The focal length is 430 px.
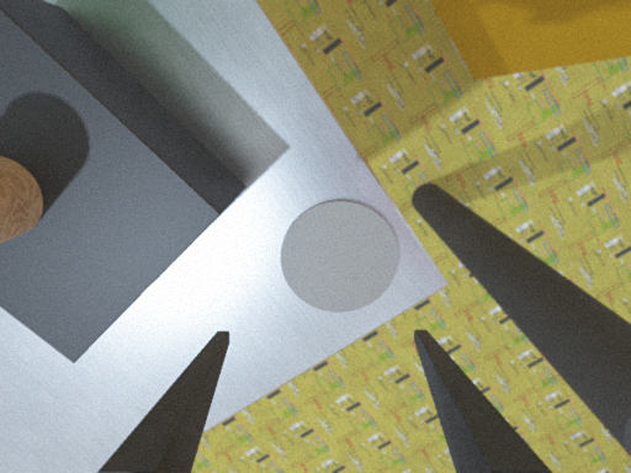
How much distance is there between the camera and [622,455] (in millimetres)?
1446

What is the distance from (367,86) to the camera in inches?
43.80

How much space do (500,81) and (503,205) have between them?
12.85 inches

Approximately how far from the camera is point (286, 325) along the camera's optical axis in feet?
1.15

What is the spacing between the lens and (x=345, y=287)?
33.4 centimetres

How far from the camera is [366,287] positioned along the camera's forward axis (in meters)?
0.33

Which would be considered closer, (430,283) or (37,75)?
(37,75)

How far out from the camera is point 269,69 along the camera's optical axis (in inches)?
11.50

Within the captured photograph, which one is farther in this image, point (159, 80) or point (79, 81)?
point (159, 80)

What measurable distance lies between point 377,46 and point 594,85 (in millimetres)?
566

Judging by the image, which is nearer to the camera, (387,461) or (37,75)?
(37,75)

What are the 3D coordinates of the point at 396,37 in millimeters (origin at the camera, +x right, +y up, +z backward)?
(201, 497, -1077)

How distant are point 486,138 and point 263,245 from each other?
99.2cm

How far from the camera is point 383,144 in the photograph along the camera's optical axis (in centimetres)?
115.5

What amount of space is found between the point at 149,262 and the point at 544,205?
1.20m

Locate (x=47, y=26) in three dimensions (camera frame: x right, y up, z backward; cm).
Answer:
(-14.7, 11.5, -23.7)

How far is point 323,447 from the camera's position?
4.772ft
